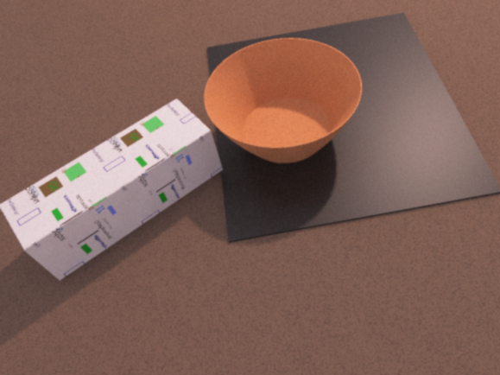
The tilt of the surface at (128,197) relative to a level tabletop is 90°.
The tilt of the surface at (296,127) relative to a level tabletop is 0°.
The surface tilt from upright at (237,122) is 31°.
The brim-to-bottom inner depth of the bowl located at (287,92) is 0.06m.
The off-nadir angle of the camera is 37°.
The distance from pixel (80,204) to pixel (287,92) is 0.28m.
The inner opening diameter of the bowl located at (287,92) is 0.17m.
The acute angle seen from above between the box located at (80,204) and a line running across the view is 38°.
